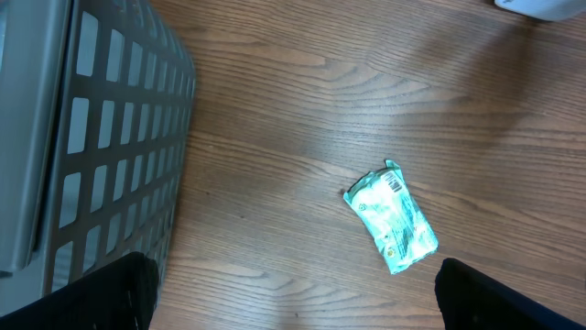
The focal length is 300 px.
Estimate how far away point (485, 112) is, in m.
0.36
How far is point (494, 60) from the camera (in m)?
0.35
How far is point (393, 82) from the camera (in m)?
0.36
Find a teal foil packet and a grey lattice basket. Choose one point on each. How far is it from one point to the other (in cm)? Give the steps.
Teal foil packet: at (377, 197), depth: about 35.7 cm
Grey lattice basket: at (126, 87), depth: about 17.3 cm
Offset in the image plane: about 21.5 cm
Depth offset = 35.7 - 17.3 = 18.4 cm
Total distance = sqrt(offset in the image plane^2 + depth offset^2) = sqrt(21.5^2 + 18.4^2) = 28.3 cm
